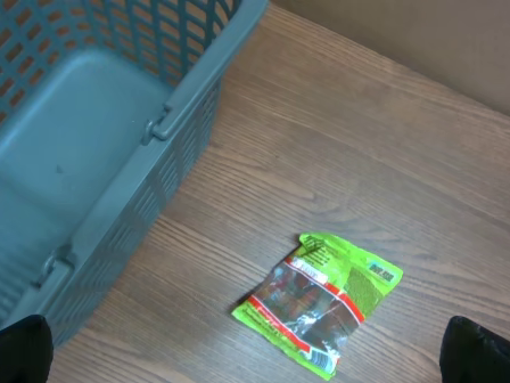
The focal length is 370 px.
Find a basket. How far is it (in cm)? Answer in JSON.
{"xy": [48, 96], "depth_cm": 50.9}
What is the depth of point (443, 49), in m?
0.521
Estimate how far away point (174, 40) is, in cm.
40.1
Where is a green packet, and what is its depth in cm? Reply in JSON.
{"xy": [326, 286], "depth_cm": 44.3}
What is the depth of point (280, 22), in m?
0.575
